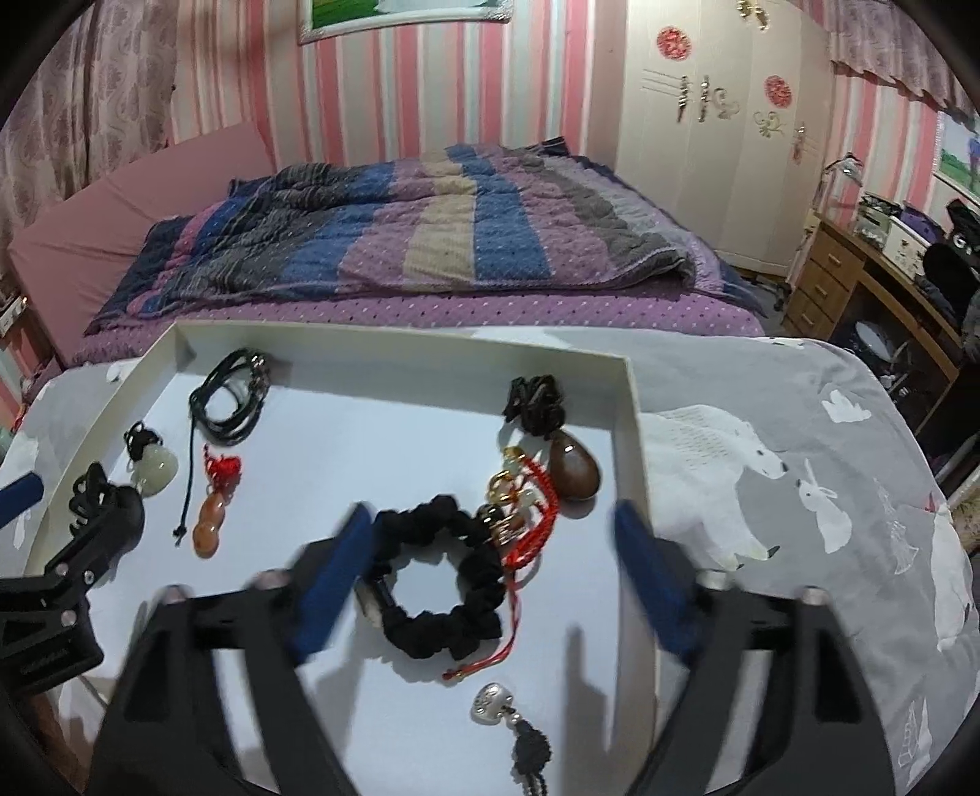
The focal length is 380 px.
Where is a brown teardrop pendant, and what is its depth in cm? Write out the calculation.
Position in the image: (573, 471)
Endpoints: (549, 474), (592, 457)
Size in pixels = sqrt((592 - 549)^2 + (474 - 457)^2) = 46 px
True size ≈ 2.2 cm
Depth = focal length * true size / size in pixels = 380 * 2.2 / 46 = 18.2 cm
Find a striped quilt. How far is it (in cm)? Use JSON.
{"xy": [460, 219], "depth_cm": 100.5}
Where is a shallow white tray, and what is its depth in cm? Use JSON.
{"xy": [386, 418], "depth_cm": 20.5}
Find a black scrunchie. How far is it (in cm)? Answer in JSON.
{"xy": [457, 631], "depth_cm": 11.6}
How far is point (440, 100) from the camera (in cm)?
183.8
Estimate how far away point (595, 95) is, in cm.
173.0
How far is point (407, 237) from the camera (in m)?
0.901
